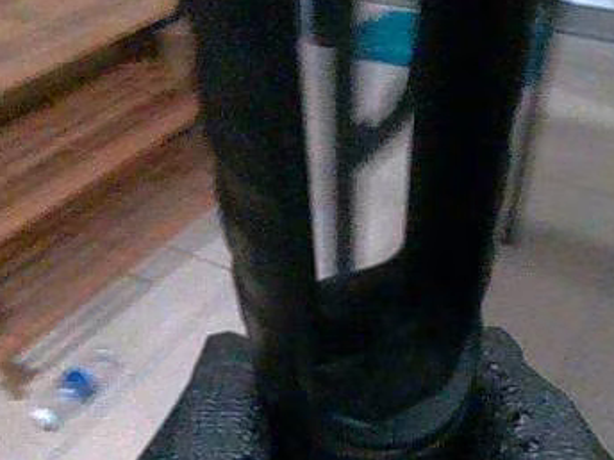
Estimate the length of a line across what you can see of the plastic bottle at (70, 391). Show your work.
Actual span: about 15.2 cm
Edge pixels: (35, 423), (113, 354)
Span in the image = sqrt((113 - 35)^2 + (423 - 354)^2) = 104 px
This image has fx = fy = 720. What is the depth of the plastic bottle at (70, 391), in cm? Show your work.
Depth = focal length * actual span / span in the image = 720 * 15.2 / 104 = 105.2 cm
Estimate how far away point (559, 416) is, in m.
0.073
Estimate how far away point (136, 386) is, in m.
1.049
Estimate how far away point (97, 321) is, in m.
1.151
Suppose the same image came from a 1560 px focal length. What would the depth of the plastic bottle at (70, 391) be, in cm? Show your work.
Depth = focal length * actual span / span in the image = 1560 * 15.2 / 104 = 228.0 cm
